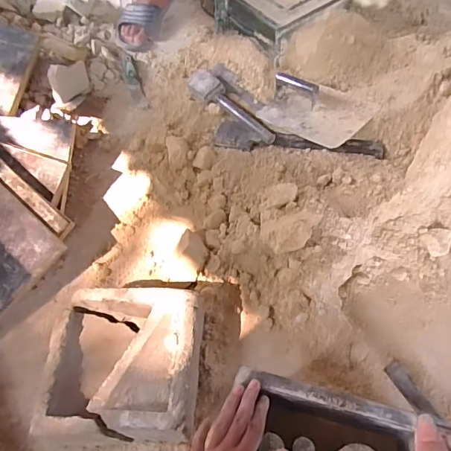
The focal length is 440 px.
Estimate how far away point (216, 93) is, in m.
0.93
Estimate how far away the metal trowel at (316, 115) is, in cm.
88.5
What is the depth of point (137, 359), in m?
0.59
